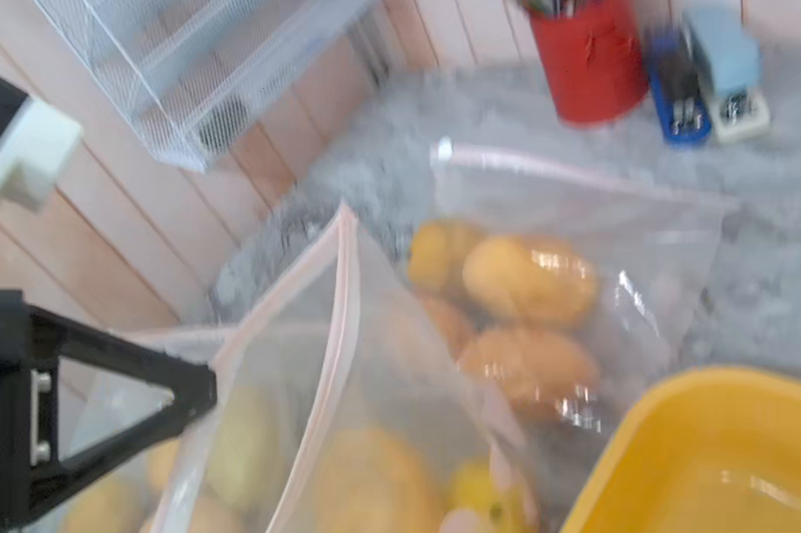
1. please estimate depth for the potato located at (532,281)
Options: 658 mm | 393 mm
393 mm
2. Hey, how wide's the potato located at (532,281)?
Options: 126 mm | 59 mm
59 mm
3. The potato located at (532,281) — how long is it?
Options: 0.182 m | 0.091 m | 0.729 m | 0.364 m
0.091 m
